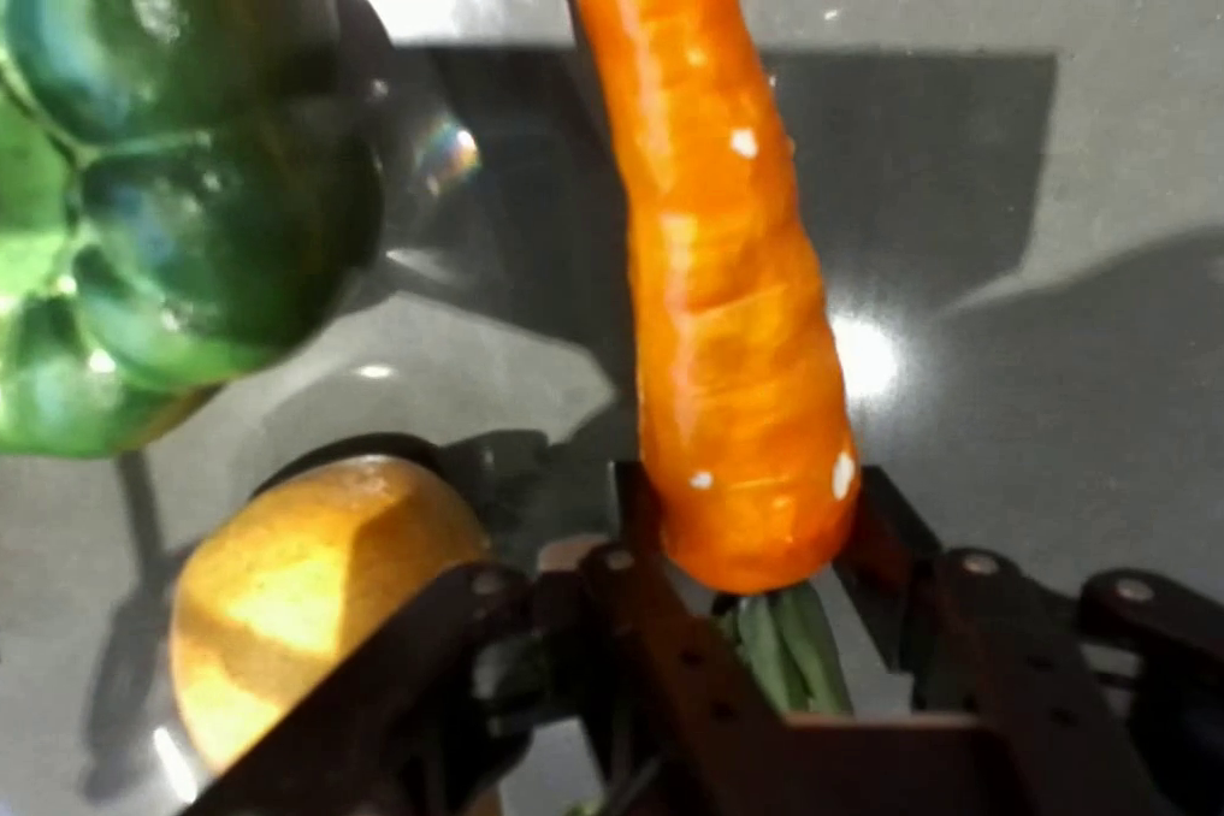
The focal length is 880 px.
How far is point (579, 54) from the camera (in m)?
0.18
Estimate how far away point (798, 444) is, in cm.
14.8
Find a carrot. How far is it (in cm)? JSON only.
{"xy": [741, 326], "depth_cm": 14.1}
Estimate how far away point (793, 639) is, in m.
0.17
